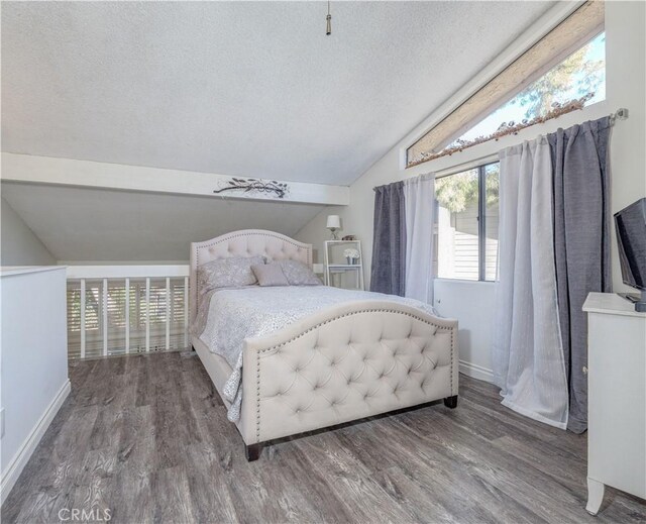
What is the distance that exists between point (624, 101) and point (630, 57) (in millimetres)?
248

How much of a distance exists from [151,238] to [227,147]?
2043 mm

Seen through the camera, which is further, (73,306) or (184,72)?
(73,306)

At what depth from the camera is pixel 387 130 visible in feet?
11.8

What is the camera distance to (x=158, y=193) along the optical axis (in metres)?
3.88

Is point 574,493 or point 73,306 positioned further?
point 73,306

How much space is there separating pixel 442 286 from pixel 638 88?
1.92m

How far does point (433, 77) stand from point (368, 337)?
7.45 feet

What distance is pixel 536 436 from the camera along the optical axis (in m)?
2.01

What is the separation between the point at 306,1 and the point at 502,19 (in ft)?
4.57

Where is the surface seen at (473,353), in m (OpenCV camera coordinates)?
(1.31, 0.80, 3.01)

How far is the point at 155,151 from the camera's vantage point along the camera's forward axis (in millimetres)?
3430

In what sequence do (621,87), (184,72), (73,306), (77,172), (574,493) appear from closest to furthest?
(574,493), (621,87), (184,72), (77,172), (73,306)

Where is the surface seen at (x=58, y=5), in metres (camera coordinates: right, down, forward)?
(-1.53, -1.48, 2.00)

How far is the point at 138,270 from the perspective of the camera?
3.66 metres

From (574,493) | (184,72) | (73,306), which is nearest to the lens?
(574,493)

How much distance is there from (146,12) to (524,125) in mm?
2651

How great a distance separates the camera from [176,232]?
15.7ft

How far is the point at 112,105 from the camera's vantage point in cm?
276

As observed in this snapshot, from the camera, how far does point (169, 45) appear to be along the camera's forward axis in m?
2.33

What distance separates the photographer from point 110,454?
176cm

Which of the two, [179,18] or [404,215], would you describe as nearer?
[179,18]

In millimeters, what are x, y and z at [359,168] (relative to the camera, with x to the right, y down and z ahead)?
(461, -1174, 4324)
